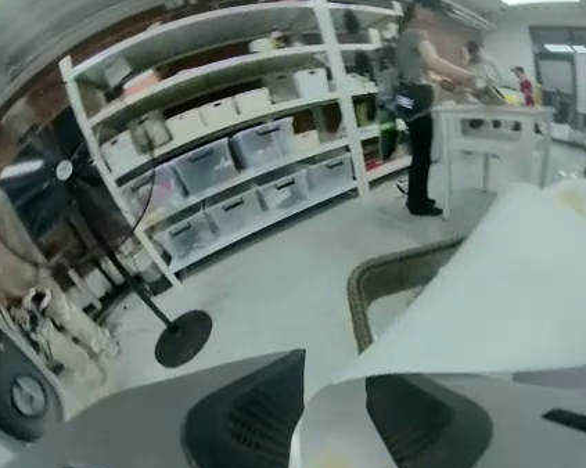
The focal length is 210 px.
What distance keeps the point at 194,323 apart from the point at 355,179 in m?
1.878

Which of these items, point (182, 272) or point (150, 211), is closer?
point (150, 211)

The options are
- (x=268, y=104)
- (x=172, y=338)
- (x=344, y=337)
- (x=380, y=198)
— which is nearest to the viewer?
(x=344, y=337)

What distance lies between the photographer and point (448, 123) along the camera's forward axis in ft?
3.266

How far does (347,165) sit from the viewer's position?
1.926 meters

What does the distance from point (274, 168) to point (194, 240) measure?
2.913 feet

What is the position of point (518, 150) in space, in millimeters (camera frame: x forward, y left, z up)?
(664, -1111, 474)

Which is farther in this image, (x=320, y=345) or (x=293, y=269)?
(x=293, y=269)

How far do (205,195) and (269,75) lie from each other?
1.056 metres

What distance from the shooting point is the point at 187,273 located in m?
1.889

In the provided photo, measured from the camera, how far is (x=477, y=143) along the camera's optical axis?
89.0cm

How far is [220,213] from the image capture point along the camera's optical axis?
1689 mm

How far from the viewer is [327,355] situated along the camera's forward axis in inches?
32.92

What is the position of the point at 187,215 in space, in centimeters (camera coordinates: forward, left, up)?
(164.6, 83.8, 15.5)

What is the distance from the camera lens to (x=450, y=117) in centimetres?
94.6

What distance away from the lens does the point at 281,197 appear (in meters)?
1.825

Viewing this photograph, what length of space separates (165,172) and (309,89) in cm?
128.6

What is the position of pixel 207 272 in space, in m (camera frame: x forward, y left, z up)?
(1.793, 0.751, -0.319)

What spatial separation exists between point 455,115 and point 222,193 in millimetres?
1753

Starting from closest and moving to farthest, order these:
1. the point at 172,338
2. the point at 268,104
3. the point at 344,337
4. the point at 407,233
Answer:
1. the point at 344,337
2. the point at 172,338
3. the point at 407,233
4. the point at 268,104

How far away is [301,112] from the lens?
221.6cm

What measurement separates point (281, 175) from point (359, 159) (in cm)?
78.8

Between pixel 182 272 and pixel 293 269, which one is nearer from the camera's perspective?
pixel 293 269
